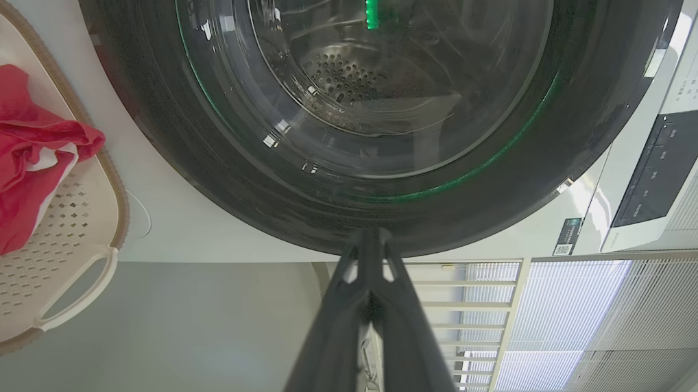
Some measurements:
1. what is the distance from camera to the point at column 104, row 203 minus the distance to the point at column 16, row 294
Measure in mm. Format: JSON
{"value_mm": 69}
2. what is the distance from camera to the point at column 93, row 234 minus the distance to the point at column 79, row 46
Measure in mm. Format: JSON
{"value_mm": 81}
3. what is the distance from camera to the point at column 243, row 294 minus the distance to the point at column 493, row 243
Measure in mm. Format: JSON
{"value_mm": 637}
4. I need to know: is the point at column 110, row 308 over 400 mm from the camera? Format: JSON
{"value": true}
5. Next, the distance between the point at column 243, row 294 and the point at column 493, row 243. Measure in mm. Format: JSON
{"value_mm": 854}
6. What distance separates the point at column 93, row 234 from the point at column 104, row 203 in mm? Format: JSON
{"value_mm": 45}
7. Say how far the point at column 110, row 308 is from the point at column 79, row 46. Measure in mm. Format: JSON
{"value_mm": 420}
